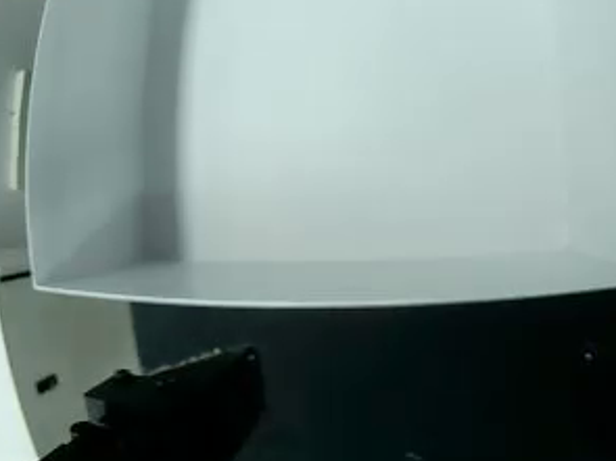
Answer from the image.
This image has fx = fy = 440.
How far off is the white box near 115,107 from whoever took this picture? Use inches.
14 in.

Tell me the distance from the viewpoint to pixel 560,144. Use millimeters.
301 mm.

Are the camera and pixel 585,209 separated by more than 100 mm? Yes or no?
Yes.

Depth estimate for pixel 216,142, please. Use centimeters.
37 cm.

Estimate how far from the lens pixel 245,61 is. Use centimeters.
36 cm.

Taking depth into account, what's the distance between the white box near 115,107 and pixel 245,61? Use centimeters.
12 cm.

